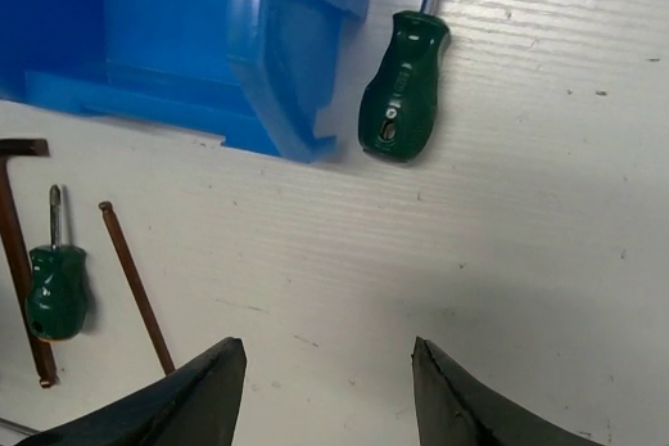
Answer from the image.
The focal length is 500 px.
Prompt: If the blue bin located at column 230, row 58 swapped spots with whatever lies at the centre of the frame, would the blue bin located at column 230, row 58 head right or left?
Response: Right.

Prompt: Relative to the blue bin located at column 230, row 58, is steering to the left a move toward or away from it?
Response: Toward.

